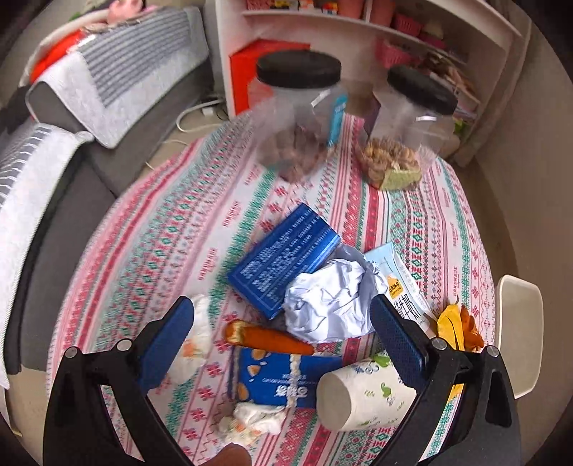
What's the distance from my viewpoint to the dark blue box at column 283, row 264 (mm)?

198

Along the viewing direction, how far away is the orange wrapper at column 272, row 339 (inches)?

7.4

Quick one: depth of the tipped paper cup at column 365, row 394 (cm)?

12.2

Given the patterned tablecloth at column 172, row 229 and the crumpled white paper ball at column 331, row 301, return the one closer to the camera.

crumpled white paper ball

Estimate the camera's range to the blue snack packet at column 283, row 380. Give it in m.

0.170

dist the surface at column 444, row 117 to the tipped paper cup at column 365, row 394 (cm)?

28.8

